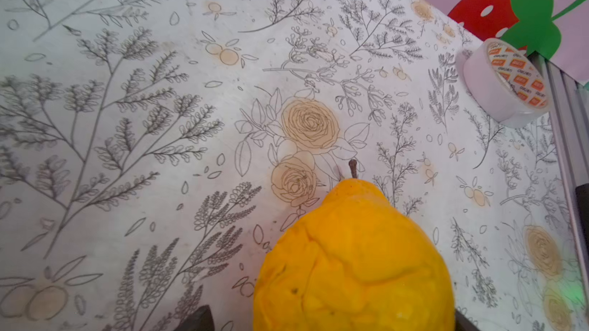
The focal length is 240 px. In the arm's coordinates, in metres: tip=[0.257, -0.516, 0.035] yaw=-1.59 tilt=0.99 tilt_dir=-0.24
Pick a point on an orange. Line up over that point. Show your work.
Orange: pixel (354, 319)
Where the gripper would land: (327, 319)
Offset right in the picture ≈ -0.004 m
Offset up in the picture ≈ 0.000 m
Picture right, in the arm's axes = (cos(yaw), sin(yaw)) = (cos(-1.59), sin(-1.59)) = (-0.019, -1.000)
Picture up, in the arm's axes = (-sin(yaw), cos(yaw)) = (1.000, -0.019)
Move = offset right * picture right + offset up * picture up = -0.004 * (-0.019, -1.000) + 0.000 * (1.000, -0.019) = (0.000, 0.004) m
Goal = tip + move = (0.257, -0.516) + (0.000, 0.004) = (0.257, -0.512) m
Distance to move = sqrt(0.000^2 + 0.004^2) = 0.004 m
Lined up already (within 0.02 m)? 0.004 < 0.02, so yes
